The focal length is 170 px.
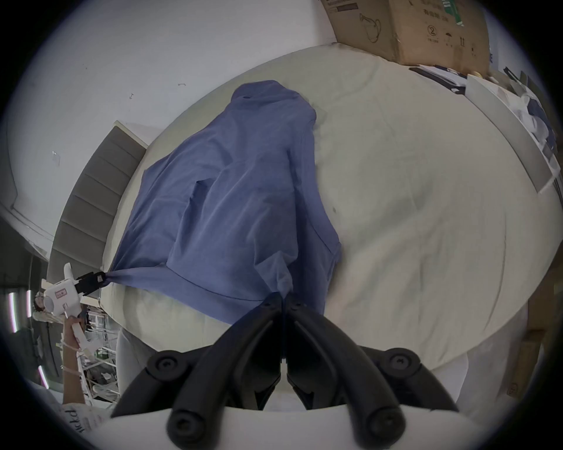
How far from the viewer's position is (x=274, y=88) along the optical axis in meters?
0.303

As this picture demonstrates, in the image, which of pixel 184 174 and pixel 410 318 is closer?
pixel 410 318

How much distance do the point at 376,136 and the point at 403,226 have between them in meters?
0.129

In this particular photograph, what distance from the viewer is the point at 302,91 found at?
292 millimetres

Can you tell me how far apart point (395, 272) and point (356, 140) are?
168 millimetres

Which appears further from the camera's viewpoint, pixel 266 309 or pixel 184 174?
pixel 184 174

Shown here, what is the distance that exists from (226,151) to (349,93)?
0.257 m

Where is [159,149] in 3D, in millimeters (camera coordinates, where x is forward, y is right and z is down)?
(613, -589, -365)

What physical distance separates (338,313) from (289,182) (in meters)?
0.150

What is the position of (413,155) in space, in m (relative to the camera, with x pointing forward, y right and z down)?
(0.150, 0.161, -0.086)

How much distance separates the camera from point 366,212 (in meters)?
0.153

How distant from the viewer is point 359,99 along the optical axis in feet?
0.717

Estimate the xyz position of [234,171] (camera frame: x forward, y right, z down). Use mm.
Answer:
(232, -69, -79)

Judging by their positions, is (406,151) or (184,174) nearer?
(406,151)

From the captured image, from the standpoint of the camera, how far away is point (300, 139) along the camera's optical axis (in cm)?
21.8

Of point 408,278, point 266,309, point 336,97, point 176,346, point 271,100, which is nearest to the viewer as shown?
point 266,309

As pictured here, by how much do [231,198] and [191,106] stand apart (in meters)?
1.023

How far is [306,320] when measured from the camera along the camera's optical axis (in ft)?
0.233

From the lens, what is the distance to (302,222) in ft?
0.551

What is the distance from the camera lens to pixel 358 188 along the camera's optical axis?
165mm

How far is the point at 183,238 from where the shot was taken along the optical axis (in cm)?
22.9

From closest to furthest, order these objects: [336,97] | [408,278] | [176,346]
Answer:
[408,278]
[176,346]
[336,97]

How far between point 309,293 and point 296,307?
0.056m
